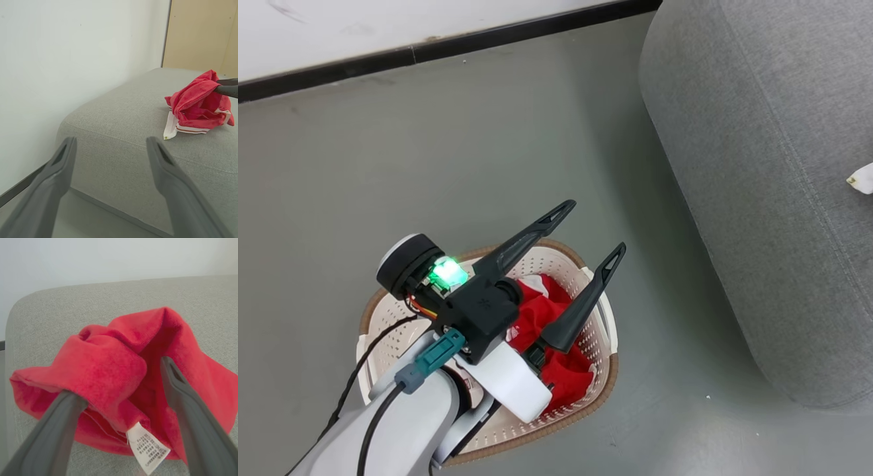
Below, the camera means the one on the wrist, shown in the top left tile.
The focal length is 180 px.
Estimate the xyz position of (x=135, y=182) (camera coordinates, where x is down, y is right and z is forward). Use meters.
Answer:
(0.166, 0.044, 0.444)

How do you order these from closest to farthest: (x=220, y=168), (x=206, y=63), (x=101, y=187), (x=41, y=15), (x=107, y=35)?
(x=220, y=168) < (x=101, y=187) < (x=41, y=15) < (x=107, y=35) < (x=206, y=63)

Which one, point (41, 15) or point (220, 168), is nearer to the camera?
point (220, 168)

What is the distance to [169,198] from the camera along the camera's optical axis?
0.080m

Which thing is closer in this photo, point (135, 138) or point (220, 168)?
point (220, 168)

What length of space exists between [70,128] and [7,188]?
40.1 centimetres

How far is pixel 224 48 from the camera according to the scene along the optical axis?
1.757 metres

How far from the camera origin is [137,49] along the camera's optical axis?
4.594 ft

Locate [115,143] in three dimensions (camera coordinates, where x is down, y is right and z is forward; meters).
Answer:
(0.067, -0.011, 0.464)

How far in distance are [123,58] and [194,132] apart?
93.8 cm

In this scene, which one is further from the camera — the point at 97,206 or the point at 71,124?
the point at 97,206

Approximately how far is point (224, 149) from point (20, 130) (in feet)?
2.211

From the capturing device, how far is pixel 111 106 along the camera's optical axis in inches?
23.10

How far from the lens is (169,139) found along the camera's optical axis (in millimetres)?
443

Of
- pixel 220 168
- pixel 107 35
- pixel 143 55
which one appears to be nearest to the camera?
pixel 220 168

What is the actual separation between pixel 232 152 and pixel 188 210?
0.419m

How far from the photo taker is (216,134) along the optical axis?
1.498 feet

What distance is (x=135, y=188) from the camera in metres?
0.450

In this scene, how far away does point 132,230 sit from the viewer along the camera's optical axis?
0.580 m

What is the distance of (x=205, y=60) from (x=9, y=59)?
1.852 m

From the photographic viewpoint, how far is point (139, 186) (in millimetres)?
443

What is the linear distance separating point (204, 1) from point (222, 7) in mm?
173

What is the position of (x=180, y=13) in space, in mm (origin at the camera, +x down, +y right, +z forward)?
(-1052, 614, 1784)
